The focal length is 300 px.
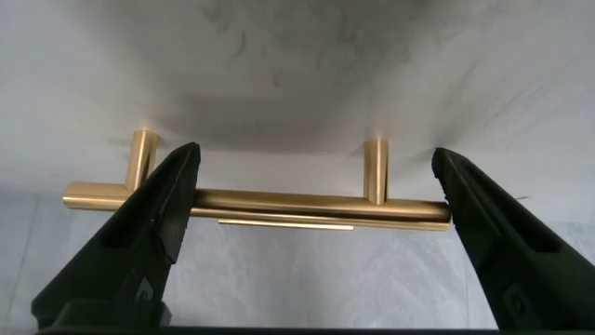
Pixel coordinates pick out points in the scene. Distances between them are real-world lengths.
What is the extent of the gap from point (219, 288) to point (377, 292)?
0.778 ft

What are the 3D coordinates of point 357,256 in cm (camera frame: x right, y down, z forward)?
(9.2, 13.3, 45.3)

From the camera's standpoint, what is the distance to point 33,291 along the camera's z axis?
1.550 ft

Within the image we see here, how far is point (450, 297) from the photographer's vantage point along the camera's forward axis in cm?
44.5

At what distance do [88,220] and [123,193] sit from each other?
454mm

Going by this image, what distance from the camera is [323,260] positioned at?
1.492 ft

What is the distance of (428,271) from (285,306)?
218 millimetres

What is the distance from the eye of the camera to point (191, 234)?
1.545 ft

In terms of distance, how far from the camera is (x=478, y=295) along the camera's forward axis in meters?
0.445

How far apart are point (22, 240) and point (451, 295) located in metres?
0.681

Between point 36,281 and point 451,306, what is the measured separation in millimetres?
640

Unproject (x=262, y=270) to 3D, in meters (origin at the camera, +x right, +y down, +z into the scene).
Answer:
(-0.050, 0.156, 0.459)

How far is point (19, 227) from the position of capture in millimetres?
498

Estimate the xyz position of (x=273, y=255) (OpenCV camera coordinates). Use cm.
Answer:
(-3.4, 13.4, 46.0)

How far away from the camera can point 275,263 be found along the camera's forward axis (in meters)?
0.459

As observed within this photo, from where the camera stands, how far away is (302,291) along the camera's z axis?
1.489 ft

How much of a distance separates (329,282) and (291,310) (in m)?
0.071

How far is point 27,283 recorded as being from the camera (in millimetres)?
477
